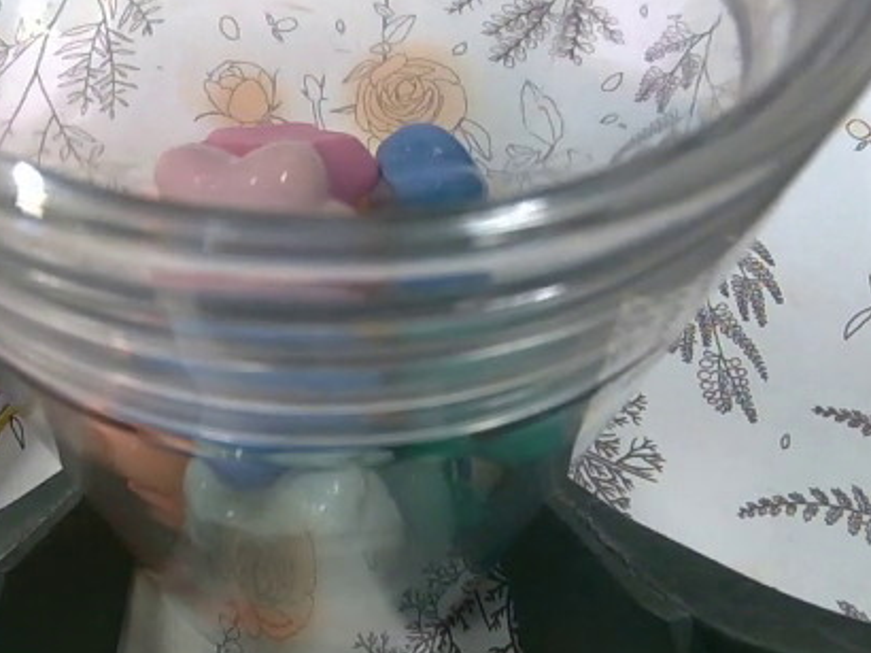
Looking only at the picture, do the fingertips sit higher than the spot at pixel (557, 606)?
Yes
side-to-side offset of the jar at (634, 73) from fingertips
7.4cm right
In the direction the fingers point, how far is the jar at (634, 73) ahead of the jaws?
Approximately 9.9cm
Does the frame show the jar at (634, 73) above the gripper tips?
Yes
